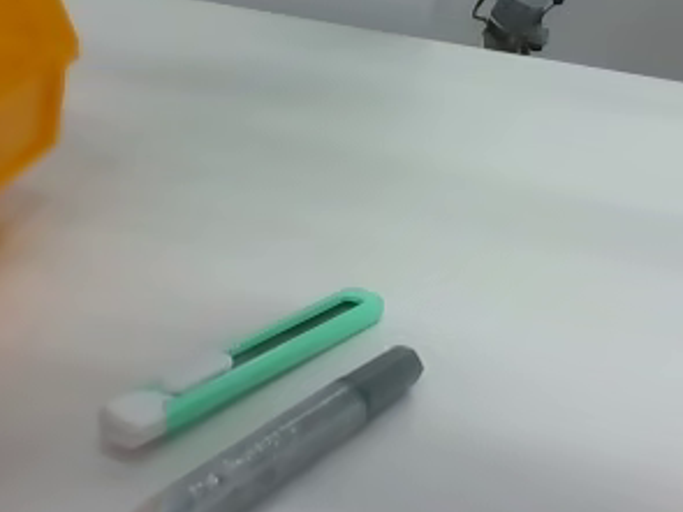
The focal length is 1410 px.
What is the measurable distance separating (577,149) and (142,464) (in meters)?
0.340

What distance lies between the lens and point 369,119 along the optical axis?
652 millimetres

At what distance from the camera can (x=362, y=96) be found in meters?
0.678

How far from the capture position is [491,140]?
2.131 feet

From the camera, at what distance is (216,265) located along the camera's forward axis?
487mm

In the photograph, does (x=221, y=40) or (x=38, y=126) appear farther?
(x=221, y=40)

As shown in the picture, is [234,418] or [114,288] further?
[114,288]

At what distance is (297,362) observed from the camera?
427 millimetres

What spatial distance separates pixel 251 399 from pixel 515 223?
0.620ft

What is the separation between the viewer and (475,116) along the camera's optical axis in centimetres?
67.8

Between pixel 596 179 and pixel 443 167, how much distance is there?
67 mm

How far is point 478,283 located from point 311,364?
9.6 centimetres

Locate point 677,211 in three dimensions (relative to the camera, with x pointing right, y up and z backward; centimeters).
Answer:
(13.8, 1.9, -60.1)

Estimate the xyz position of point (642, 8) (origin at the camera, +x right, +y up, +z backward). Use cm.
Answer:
(49.7, 41.4, -238.4)

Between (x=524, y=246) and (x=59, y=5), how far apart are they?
0.644 ft

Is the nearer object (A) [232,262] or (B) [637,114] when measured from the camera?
(A) [232,262]

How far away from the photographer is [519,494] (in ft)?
1.278

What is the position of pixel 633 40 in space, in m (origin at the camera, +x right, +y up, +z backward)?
(0.487, 0.363, -2.407)

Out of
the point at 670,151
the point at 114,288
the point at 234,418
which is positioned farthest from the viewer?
the point at 670,151

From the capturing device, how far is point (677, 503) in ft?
1.304

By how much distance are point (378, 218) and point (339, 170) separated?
0.050 m

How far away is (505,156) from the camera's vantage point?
2.075 ft

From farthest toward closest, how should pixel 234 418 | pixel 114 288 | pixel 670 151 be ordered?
1. pixel 670 151
2. pixel 114 288
3. pixel 234 418
